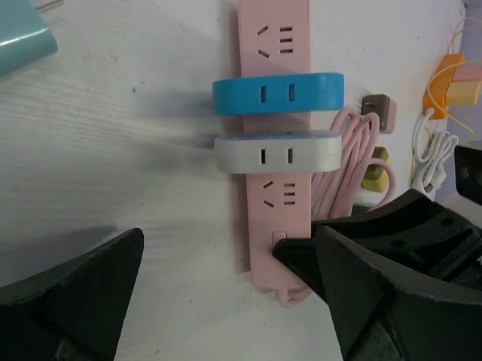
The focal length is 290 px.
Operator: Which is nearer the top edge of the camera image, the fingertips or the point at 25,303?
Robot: the fingertips
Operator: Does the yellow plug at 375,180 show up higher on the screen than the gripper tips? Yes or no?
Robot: yes
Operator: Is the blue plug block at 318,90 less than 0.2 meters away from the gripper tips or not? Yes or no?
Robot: yes
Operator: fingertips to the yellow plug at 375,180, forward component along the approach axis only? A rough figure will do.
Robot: about 0.15 meters
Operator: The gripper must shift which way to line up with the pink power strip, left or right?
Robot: right
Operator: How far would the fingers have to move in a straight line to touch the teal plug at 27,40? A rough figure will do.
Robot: about 0.11 meters
